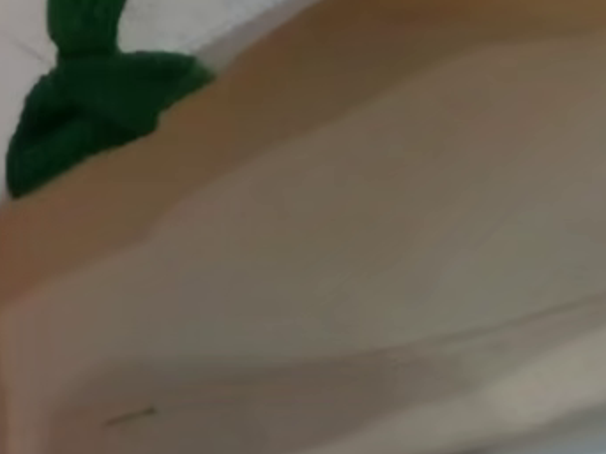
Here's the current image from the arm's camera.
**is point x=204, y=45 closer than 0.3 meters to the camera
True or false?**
true

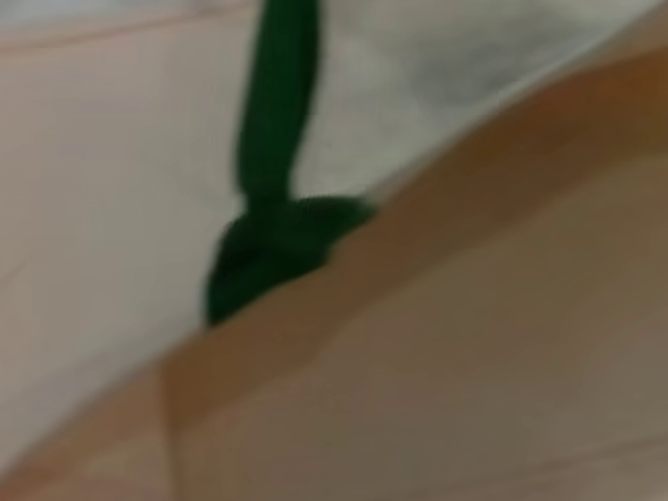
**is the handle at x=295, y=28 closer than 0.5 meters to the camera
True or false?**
true

